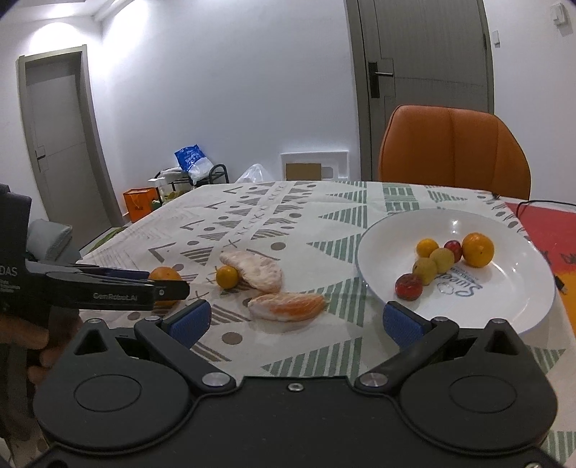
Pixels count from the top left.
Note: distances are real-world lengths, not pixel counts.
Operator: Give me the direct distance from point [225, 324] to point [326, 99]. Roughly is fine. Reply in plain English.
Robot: distance from point [225, 324] to point [326, 99] is roughly 63 in
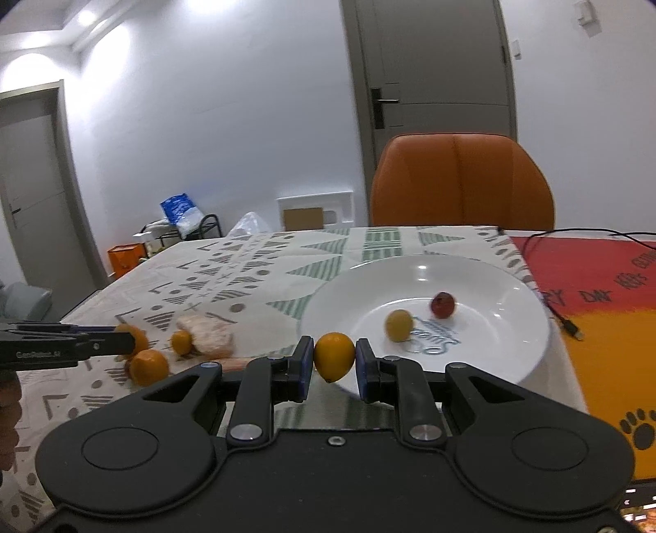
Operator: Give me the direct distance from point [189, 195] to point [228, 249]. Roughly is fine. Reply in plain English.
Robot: distance from point [189, 195] to point [228, 249] is roughly 66 in
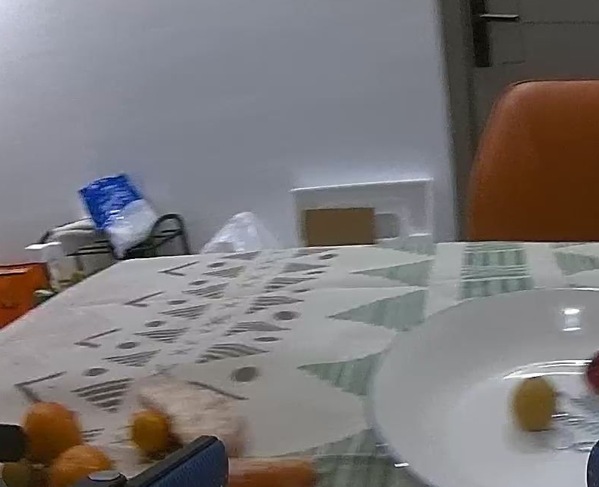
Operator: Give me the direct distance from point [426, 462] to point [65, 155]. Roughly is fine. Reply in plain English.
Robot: distance from point [426, 462] to point [65, 155] is roughly 90 in
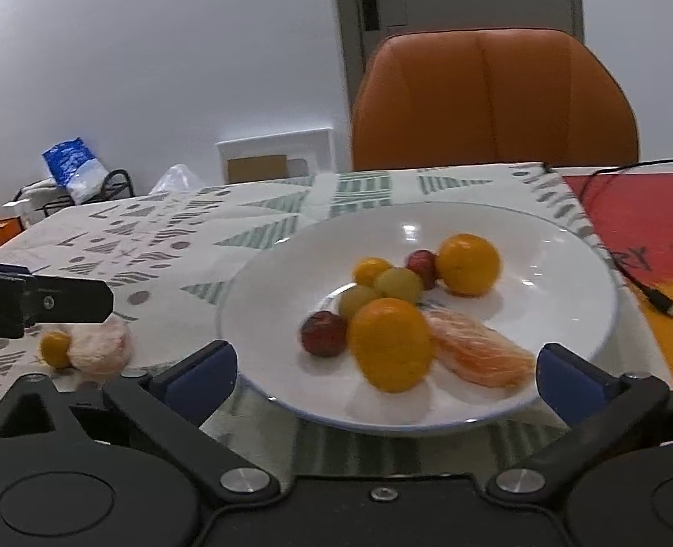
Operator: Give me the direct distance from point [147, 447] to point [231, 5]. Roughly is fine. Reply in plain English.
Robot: distance from point [147, 447] to point [231, 5] is roughly 70 in
